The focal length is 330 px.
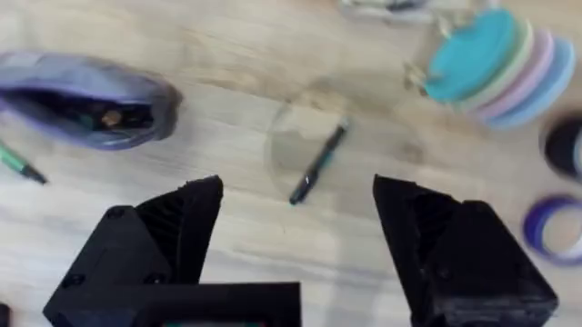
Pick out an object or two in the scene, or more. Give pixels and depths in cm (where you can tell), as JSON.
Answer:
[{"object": "bag", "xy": [86, 101]}, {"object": "dark pen", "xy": [318, 163], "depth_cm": 45.9}]

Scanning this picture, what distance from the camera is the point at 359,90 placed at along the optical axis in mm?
449

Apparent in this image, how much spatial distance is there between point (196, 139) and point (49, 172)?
21.4 centimetres

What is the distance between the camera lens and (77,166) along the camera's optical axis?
1.527ft

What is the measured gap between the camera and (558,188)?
470 millimetres

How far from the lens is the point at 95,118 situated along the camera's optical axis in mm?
422

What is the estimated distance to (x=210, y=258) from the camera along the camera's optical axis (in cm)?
48.6

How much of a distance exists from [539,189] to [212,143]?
0.464 metres

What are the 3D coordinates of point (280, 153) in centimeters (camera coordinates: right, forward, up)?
(-2.0, 46.2, 0.8)

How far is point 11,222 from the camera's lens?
478 mm

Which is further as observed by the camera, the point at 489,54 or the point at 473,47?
the point at 473,47

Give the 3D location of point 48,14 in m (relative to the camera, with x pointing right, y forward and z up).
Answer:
(-0.323, 0.435, 0.189)

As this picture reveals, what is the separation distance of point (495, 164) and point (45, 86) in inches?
22.49

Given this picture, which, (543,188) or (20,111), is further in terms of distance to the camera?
(543,188)

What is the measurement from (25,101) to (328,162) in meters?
0.363

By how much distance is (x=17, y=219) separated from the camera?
1.566 ft

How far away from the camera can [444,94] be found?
37.4 cm
